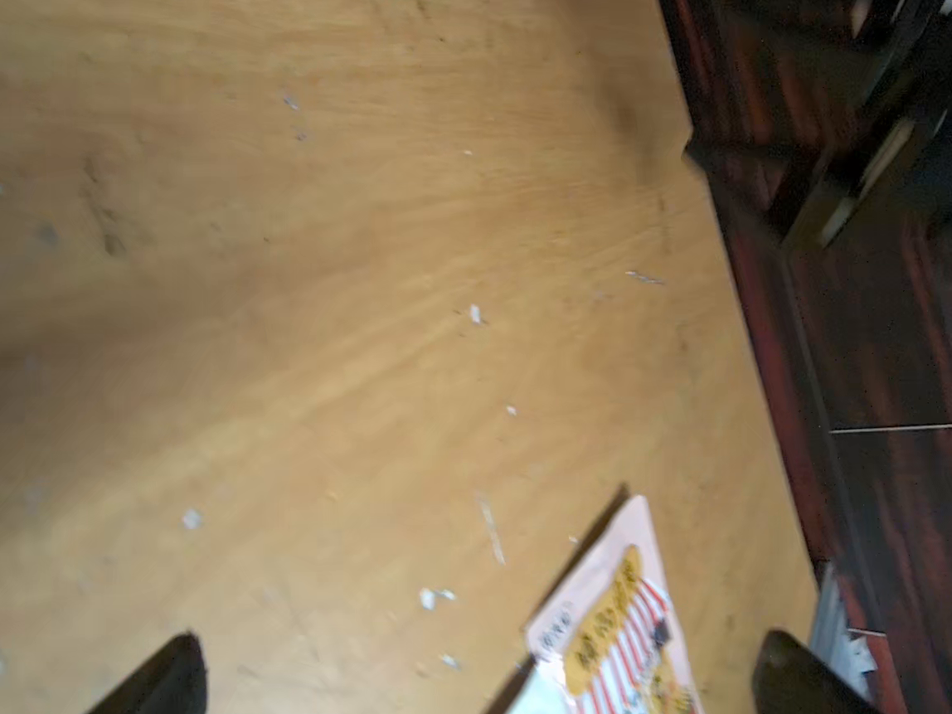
To line up with the packet at x=607, y=645, the gripper must shift right.
Ignoring sideways offset, the packet at x=607, y=645 is ahead of the fingertips along the gripper's pointing direction by 0.125 m.
